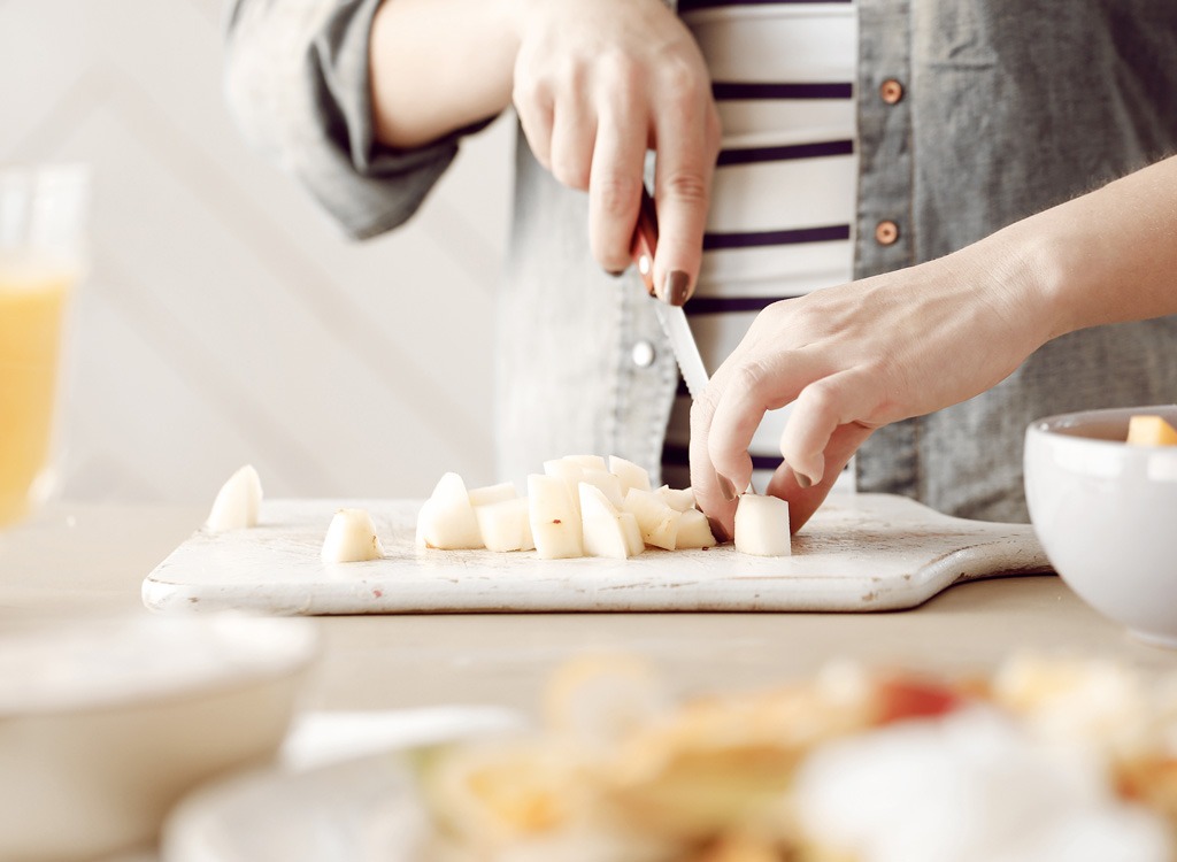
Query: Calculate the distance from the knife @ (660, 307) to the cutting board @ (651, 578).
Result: Roughly 196 millimetres in a straight line.
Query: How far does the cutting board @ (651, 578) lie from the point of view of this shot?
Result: Depth: 703 millimetres.
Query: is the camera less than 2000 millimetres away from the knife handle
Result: yes
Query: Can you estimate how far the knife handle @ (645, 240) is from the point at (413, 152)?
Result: roughly 186 millimetres
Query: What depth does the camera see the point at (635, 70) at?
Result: Around 846 millimetres.
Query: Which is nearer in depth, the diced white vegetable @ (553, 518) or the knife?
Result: The closer one is the diced white vegetable.
